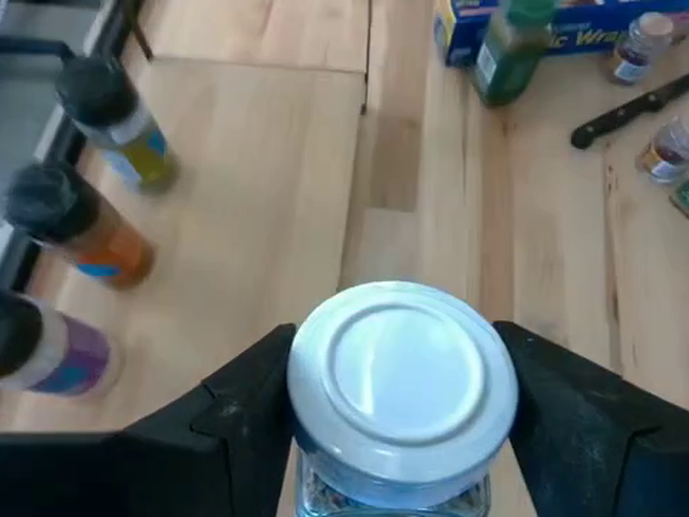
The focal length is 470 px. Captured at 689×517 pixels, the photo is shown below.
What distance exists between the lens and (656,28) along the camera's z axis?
0.415 metres

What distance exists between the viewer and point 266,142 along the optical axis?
1.281ft

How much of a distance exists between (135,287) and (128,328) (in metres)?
0.030

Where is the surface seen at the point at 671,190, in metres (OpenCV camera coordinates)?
(0.301, -0.063, 0.417)

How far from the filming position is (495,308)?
37.9 cm

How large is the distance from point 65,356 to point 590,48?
21.15 inches

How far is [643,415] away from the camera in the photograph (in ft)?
0.201

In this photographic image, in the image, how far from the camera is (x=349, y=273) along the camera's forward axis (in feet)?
1.286

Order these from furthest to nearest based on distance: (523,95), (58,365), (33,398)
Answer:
(523,95) > (33,398) > (58,365)

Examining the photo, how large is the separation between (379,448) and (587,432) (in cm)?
3.3

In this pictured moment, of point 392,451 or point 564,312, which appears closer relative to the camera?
point 392,451

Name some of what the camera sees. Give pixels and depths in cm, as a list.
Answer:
- white-capped spice jar [399, 381]: 8.5 cm

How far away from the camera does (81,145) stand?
440 millimetres

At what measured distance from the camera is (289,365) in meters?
0.085

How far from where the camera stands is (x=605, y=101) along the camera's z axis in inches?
17.99

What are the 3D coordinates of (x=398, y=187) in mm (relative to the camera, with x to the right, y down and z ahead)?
(49, -64, 423)

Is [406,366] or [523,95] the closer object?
[406,366]

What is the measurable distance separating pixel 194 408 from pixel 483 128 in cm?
43.6
